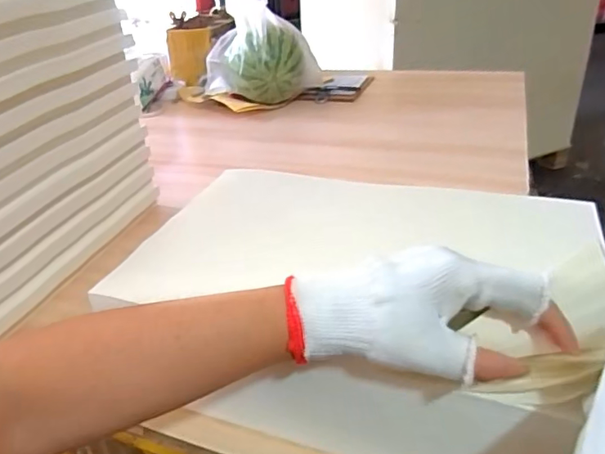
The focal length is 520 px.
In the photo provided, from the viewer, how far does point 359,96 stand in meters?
1.207

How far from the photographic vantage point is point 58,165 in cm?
56.5

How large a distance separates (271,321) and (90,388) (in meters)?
0.116

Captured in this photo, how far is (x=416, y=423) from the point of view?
0.360 meters

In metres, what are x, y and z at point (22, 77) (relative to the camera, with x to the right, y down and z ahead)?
(-0.280, -0.150, 0.487)

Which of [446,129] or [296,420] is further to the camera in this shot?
[446,129]

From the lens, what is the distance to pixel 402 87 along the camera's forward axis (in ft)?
4.147

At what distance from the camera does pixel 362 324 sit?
317 mm

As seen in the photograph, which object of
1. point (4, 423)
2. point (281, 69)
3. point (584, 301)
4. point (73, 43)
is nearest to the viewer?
point (4, 423)

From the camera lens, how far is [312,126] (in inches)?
41.02

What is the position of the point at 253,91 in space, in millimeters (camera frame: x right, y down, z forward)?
(-110, -295, 1118)

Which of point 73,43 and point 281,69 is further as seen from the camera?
point 281,69

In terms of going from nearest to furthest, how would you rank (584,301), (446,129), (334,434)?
(584,301)
(334,434)
(446,129)

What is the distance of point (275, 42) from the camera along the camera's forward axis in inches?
43.58

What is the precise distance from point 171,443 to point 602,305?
322 millimetres

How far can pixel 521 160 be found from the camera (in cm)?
87.7

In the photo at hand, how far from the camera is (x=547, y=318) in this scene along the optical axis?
0.997ft

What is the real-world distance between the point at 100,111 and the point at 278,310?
0.430m

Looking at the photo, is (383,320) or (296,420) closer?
(383,320)

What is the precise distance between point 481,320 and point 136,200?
530 mm

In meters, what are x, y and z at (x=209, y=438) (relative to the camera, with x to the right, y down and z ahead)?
(-0.076, 0.169, 0.416)

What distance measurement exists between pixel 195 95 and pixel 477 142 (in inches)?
24.97

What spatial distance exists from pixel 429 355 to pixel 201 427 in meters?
0.215
